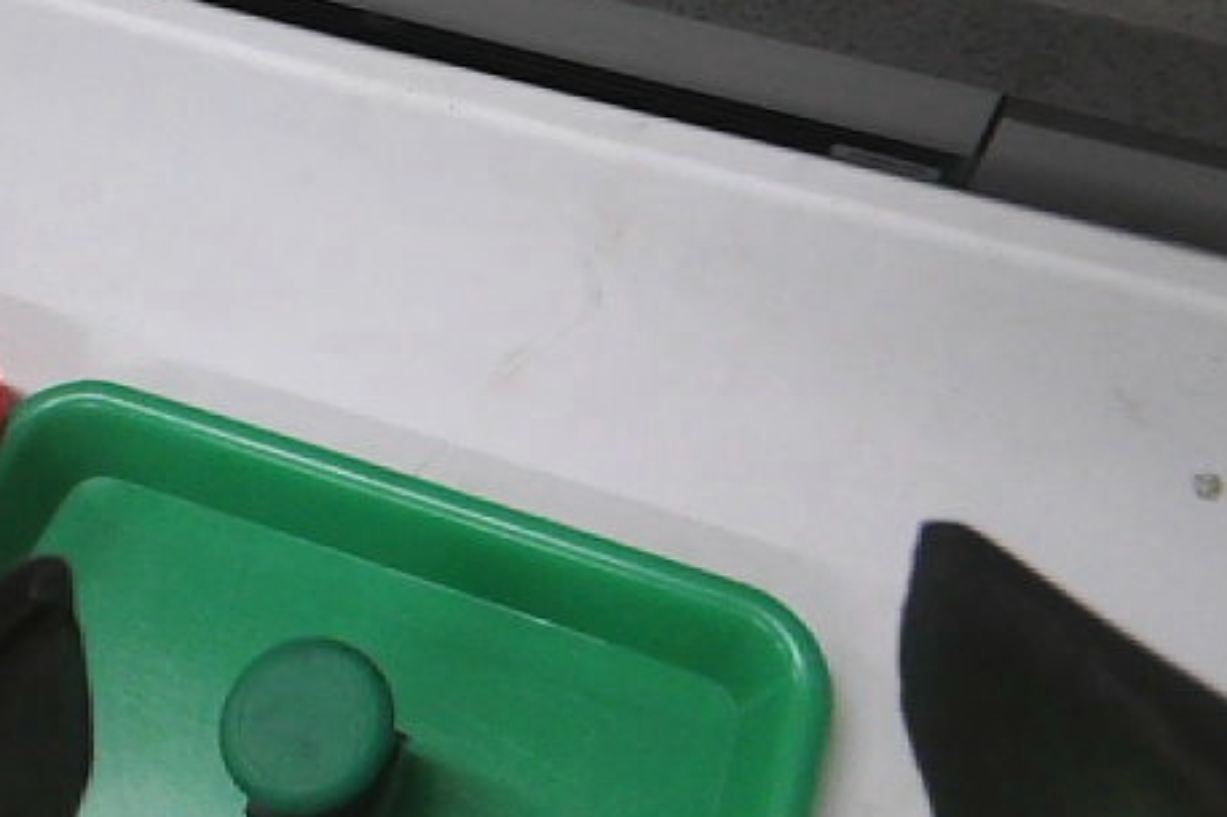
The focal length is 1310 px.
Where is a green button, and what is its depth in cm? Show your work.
Position in the image: (306, 719)
Edge pixels: (308, 638), (308, 815)
Size in the image = 815 - 638 = 177 px
Real size: about 3.7 cm
Depth = focal length * real size / size in the image = 1310 * 3.7 / 177 = 27.4 cm
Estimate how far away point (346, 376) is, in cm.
42.6
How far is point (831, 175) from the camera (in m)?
0.48
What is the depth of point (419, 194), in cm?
47.2
